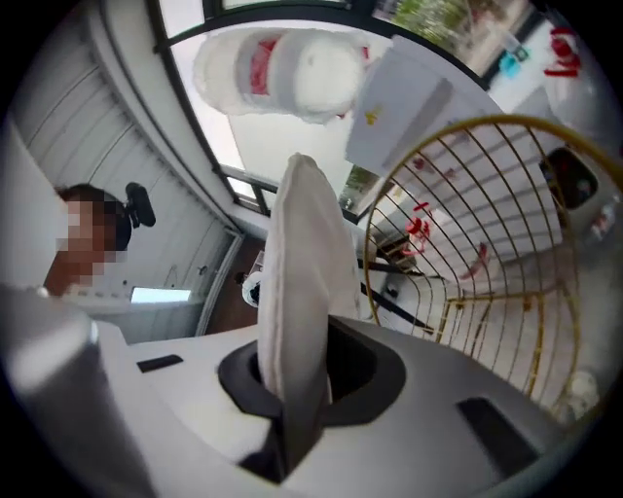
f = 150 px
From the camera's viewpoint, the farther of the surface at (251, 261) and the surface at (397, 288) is the surface at (251, 261).
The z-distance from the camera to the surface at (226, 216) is 2.7 meters.
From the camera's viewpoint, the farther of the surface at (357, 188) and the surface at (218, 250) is the surface at (218, 250).
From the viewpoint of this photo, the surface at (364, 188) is 1.4 meters away.
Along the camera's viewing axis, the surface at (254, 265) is 3.3 meters out.
